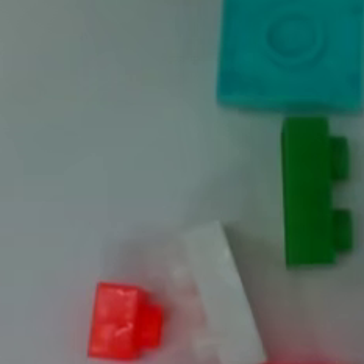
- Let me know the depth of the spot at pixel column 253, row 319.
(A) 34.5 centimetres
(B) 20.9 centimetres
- B
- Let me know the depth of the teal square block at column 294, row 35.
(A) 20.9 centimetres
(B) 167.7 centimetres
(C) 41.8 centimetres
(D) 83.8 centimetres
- A
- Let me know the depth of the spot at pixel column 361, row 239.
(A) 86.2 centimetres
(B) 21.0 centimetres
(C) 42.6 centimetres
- B
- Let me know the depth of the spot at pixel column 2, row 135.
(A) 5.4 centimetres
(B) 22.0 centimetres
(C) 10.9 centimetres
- B
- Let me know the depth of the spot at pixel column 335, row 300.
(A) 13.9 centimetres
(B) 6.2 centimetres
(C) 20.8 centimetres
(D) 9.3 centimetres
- C
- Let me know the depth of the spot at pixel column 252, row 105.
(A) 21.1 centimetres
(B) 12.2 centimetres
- A
